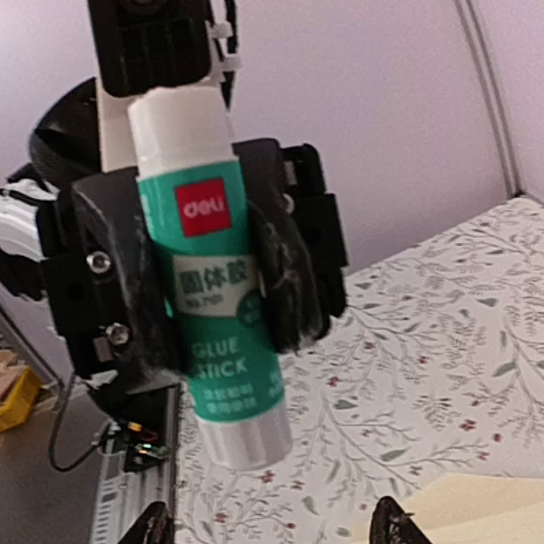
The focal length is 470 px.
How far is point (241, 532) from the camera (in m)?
0.491
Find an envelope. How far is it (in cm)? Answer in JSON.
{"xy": [502, 529], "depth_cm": 36.1}
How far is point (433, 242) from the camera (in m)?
0.787
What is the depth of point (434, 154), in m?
0.788
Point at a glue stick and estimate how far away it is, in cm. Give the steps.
Position in the image: (194, 197)
Opposite edges: (168, 286), (256, 269)
Size in pixels = sqrt((256 - 168)**2 + (286 - 269)**2) = 90 px
Real size ~ 1.6 cm
Distance from the camera = focal length * real size / size in pixels = 470 * 1.6 / 90 = 8.4 cm
